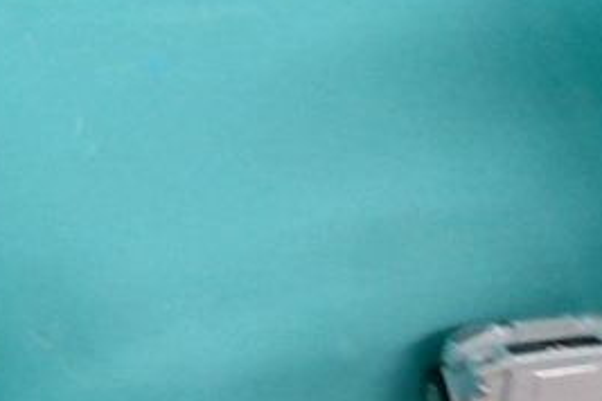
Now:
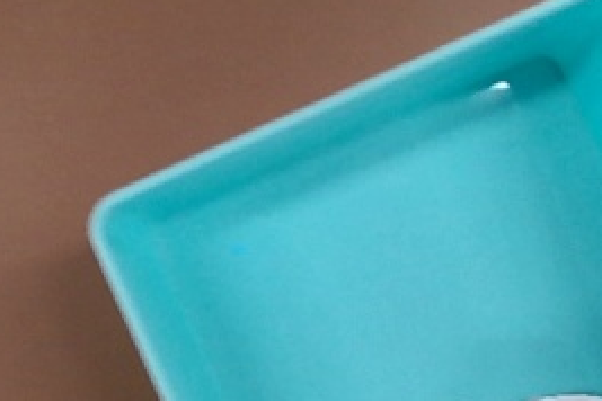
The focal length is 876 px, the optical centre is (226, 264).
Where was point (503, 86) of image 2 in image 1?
out of view
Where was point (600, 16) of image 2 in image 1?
out of view
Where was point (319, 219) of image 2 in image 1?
[20, 0]
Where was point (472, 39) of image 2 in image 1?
out of view
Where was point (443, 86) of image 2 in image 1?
out of view
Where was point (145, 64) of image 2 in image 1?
out of view
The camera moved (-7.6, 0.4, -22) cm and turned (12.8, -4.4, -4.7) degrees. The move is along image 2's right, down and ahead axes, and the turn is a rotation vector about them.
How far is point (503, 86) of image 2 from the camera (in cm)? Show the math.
Match in image 1: out of view, so can't triangulate
Estimated depth ≈ 43.4 cm
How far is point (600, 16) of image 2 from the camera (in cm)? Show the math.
Match in image 1: out of view, so can't triangulate
Estimated depth ≈ 36.4 cm
